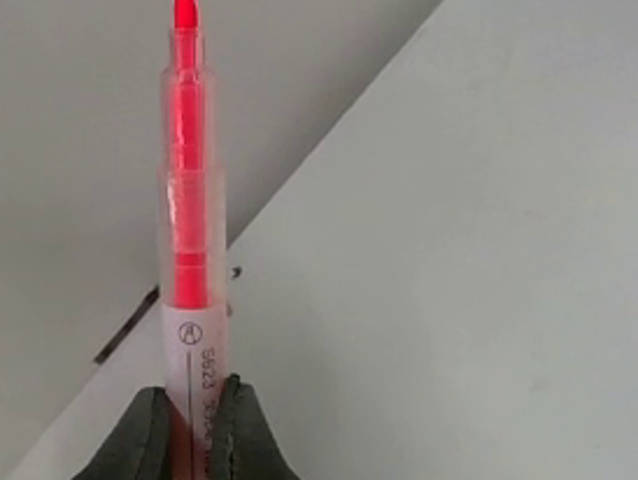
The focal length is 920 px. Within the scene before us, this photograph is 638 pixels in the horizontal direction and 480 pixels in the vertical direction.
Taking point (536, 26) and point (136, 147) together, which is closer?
point (536, 26)

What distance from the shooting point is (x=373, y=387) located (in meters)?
0.493

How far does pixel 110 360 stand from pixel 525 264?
36.9cm

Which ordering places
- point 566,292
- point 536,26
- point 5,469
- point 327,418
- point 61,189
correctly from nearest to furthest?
point 566,292 < point 327,418 < point 536,26 < point 61,189 < point 5,469

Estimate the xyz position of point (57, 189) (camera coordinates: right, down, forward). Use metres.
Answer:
(-0.182, -0.035, 0.626)

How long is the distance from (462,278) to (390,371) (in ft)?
0.202

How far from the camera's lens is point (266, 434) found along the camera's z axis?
4.63 inches

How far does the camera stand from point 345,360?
0.521m

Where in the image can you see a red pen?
[189,236]

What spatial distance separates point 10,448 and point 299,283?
1.007 feet

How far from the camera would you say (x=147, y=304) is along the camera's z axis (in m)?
0.696

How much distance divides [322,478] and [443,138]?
21.1cm

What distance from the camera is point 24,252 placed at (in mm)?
641

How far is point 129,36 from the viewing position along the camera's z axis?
0.591m

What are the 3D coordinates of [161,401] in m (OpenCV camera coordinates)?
(-0.023, 0.024, 0.131)

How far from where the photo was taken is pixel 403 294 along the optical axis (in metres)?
0.512

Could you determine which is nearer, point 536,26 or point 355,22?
point 536,26

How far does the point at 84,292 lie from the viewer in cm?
67.5
